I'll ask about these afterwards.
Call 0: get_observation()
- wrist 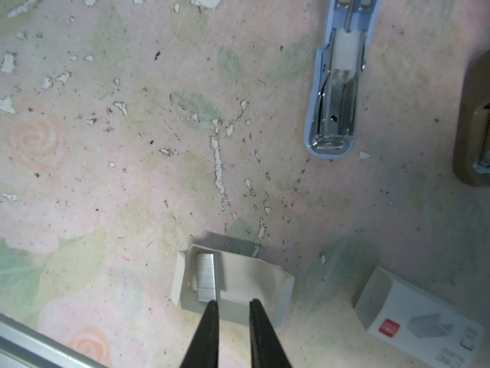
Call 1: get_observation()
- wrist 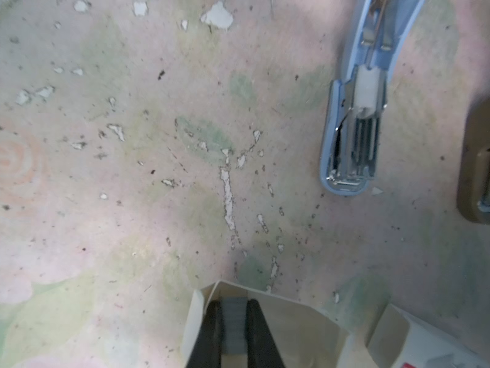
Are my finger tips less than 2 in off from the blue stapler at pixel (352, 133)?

No.

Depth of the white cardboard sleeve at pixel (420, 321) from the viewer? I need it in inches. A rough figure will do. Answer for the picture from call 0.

Roughly 4 in.

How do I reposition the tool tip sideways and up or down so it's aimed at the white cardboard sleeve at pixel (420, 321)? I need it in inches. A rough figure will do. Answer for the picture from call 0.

4 in to the right and 1 in down, roughly.

